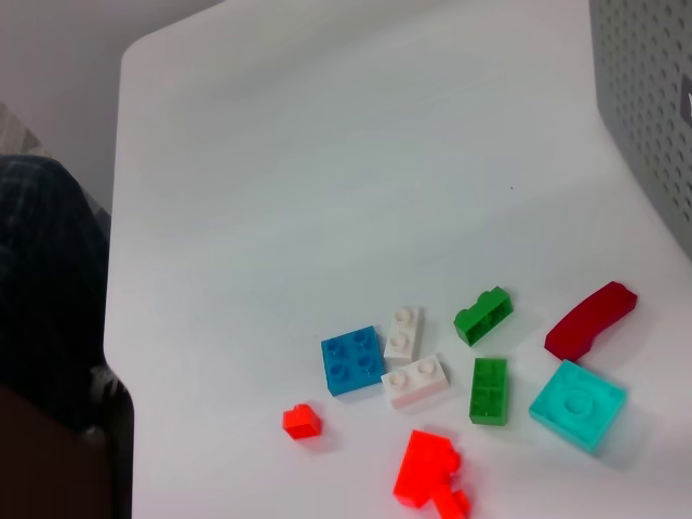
(1) I'd like the distance from the camera to the grey wall at pixel 65,55.
Solution: 28.0 in
(2) Say how much deeper point 448,83 sits than point 545,453.
Solution: 6.9 in
(3) Find the depth of point 184,211.
Solution: 19.3 in
(4) Which one's nearer, point 634,225 or point 22,178?
Solution: Point 634,225
